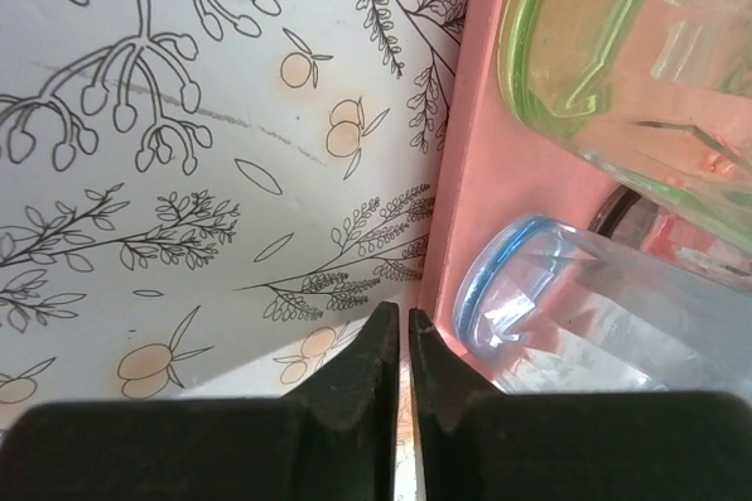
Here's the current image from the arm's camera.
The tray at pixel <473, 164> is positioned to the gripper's right.
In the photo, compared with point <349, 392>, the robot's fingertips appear higher.
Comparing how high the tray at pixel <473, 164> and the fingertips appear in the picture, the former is higher.
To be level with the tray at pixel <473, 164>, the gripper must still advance 33mm.
